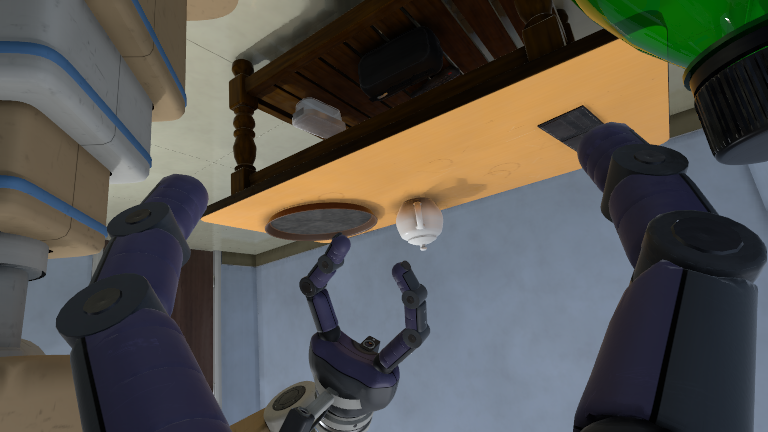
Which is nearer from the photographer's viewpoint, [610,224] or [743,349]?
[743,349]

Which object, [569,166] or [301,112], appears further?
[301,112]

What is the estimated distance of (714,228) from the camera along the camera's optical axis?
3.18 inches

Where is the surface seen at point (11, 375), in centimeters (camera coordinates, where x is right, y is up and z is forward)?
(-28.7, -12.3, 32.1)

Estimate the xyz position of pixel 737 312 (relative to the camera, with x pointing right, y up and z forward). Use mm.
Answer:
(57, -15, 67)

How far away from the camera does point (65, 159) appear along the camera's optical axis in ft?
1.479

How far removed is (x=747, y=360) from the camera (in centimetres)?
6.2

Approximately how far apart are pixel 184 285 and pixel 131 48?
292.0 cm

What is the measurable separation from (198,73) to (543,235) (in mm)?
1803

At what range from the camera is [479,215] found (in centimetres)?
247.8

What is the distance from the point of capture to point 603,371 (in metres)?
0.064

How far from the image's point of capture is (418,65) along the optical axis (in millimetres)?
1002

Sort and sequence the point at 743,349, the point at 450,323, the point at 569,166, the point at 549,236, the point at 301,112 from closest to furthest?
the point at 743,349, the point at 569,166, the point at 301,112, the point at 549,236, the point at 450,323

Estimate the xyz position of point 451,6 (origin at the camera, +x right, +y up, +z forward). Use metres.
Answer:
(0.187, 0.581, 1.154)

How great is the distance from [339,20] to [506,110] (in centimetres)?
50.2

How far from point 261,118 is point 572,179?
1595mm

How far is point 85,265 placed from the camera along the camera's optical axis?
2.607 metres

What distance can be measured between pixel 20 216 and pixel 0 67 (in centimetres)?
13.1

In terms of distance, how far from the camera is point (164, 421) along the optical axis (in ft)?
0.203

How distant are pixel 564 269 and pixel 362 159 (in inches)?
63.65

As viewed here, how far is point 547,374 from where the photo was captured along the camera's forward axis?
6.934 feet

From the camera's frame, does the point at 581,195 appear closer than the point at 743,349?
No

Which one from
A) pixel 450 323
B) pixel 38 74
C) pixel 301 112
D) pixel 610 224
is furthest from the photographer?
pixel 450 323
